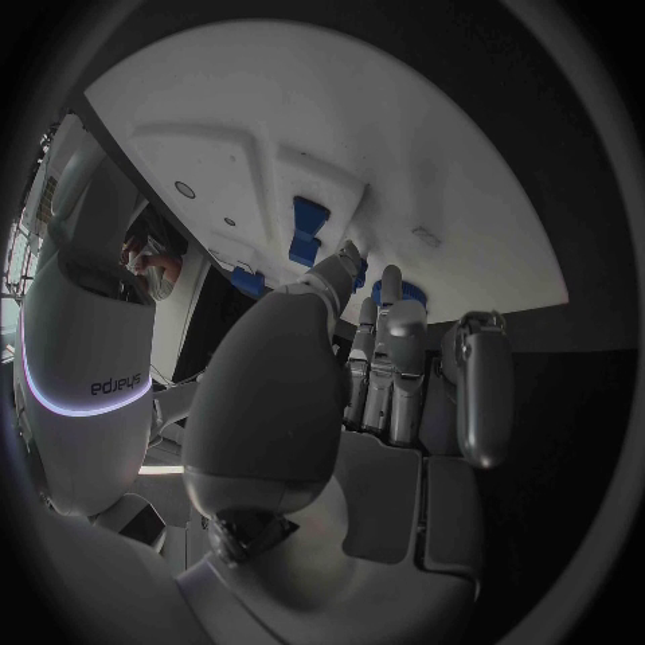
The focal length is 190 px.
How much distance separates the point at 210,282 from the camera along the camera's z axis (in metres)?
1.43

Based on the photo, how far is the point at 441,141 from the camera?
2.06 inches

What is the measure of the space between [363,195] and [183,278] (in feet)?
5.68

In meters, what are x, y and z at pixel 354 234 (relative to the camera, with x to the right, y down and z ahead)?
(0.023, -0.056, 0.136)

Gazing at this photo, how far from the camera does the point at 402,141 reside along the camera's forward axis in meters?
0.06

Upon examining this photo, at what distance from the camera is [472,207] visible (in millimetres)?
71

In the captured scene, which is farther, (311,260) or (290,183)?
(311,260)

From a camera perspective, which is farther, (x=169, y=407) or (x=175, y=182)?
(x=169, y=407)

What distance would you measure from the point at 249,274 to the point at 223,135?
0.25m

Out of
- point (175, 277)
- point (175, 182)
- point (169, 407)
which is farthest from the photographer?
point (175, 277)

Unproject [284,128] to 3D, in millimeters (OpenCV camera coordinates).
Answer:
(-21, -79, 71)

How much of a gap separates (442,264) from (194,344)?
181.1 cm

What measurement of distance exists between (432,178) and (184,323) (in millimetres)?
1757

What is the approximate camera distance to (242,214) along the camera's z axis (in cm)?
14.5

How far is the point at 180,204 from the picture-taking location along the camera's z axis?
150 millimetres

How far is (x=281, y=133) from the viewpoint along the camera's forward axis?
0.07m

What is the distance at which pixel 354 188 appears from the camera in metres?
0.09

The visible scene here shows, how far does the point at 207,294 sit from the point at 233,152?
168.2cm

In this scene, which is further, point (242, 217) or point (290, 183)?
point (242, 217)

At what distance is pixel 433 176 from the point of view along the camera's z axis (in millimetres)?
69

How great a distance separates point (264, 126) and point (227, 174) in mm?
46

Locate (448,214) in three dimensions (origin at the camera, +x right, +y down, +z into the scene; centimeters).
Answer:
(7.0, -5.0, 8.3)

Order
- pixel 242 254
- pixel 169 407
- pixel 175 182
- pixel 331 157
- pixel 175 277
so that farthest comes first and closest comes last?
pixel 175 277 → pixel 169 407 → pixel 242 254 → pixel 175 182 → pixel 331 157
